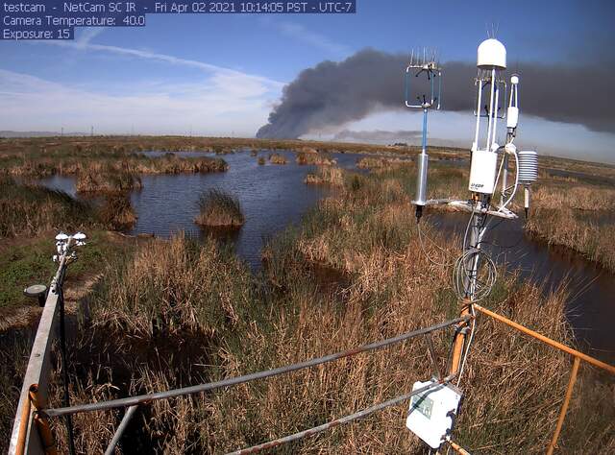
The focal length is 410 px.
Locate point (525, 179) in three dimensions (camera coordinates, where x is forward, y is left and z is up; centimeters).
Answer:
(277, -145, 32)

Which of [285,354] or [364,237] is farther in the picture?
[364,237]

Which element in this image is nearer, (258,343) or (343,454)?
(343,454)

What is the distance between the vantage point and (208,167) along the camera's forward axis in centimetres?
2855

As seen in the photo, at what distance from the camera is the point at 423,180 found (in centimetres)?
293

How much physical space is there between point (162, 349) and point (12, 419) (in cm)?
254

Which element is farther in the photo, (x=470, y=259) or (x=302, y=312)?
(x=302, y=312)

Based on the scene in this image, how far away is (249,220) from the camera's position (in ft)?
46.3

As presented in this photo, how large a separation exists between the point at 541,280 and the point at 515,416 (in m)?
7.02

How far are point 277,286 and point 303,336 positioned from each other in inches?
142

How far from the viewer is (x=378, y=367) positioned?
12.7 ft

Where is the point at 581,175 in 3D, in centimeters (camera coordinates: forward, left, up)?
(4544, -3007, 574)

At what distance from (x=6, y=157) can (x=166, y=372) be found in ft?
88.2

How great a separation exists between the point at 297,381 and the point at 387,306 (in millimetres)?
2188

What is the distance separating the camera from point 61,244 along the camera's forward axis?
3.24m

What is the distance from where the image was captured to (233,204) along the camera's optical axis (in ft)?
43.2

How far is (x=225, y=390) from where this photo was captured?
12.1 feet

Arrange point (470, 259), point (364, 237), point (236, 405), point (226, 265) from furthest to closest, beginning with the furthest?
1. point (364, 237)
2. point (226, 265)
3. point (236, 405)
4. point (470, 259)

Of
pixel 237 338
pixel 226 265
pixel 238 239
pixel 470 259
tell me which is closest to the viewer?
pixel 470 259

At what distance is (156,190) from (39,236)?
434 inches

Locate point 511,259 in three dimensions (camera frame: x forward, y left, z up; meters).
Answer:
(10.30, -5.07, -0.80)

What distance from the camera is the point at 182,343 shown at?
5.98 m

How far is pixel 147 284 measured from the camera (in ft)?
20.6
